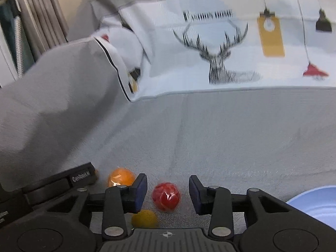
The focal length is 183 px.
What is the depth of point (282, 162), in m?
0.197
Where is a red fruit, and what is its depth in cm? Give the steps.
Location: (165, 197)
Edge pixels: (151, 197), (180, 197)
Span in pixels = 180 - 151 = 29 px
Physical span ≈ 3.1 cm
Depth = focal length * physical span / span in pixels = 183 * 3.1 / 29 = 19.6 cm
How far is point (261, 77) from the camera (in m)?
0.359
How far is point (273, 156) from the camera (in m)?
0.208
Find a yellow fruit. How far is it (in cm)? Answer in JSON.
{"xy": [144, 219], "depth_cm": 17.1}
